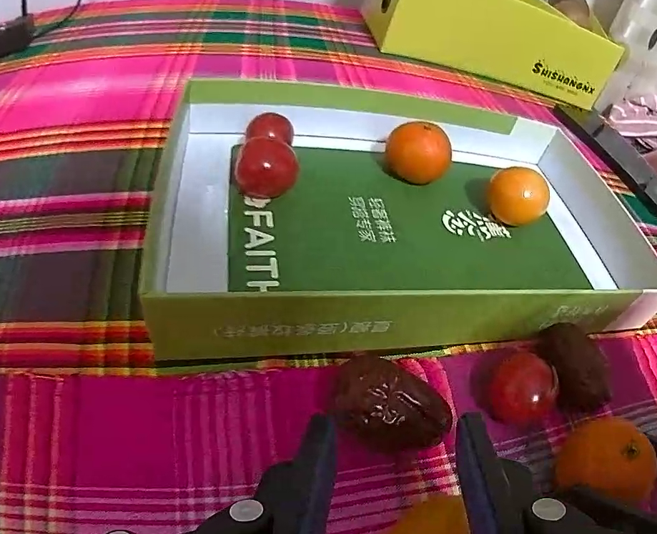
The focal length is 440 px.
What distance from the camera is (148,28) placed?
0.36 m

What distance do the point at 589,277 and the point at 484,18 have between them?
29.1cm

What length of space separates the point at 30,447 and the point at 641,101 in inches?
35.14

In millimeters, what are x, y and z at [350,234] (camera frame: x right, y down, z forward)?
(10, -15, 204)

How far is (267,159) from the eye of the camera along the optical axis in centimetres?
19.7

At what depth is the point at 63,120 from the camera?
23.7 cm

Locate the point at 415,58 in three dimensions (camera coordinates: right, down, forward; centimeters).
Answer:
(7.9, -21.1, 40.2)

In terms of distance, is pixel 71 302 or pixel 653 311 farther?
pixel 653 311

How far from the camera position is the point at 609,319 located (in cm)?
18.2

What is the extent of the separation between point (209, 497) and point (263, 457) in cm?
2.2

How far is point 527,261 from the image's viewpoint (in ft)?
0.71

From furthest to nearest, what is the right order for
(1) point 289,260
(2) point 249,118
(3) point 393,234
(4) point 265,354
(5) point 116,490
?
(2) point 249,118 > (3) point 393,234 > (1) point 289,260 > (4) point 265,354 > (5) point 116,490

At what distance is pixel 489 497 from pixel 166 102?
11.02 inches

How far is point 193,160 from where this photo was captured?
0.22 metres

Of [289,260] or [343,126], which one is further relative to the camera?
[343,126]

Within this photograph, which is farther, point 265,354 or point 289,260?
point 289,260

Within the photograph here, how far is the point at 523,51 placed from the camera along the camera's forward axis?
1.283 feet

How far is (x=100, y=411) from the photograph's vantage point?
0.13m

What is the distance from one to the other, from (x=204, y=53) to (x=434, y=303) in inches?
11.85

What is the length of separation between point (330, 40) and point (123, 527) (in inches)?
16.58

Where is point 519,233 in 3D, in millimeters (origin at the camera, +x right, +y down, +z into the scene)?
(106, -21, 231)

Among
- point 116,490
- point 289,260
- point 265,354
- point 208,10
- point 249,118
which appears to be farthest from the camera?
point 208,10

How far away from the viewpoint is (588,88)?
1.385 ft
